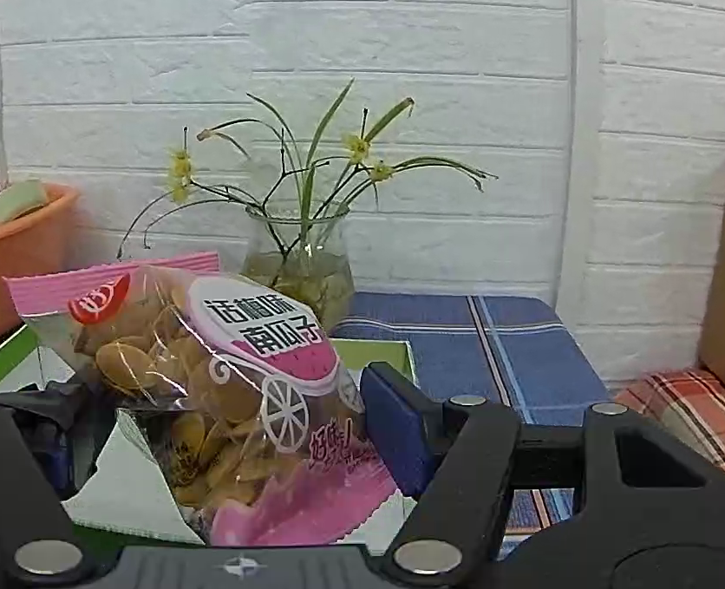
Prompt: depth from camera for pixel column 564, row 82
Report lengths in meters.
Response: 0.653 meters.

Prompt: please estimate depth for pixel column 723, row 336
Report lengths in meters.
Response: 0.691 meters.

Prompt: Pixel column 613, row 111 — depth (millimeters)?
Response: 660 millimeters.

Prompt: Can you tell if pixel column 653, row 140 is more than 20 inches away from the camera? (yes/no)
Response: Yes.

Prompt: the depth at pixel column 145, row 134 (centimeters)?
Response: 67.9 centimeters.

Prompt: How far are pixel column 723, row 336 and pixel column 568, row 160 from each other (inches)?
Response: 11.3 inches.

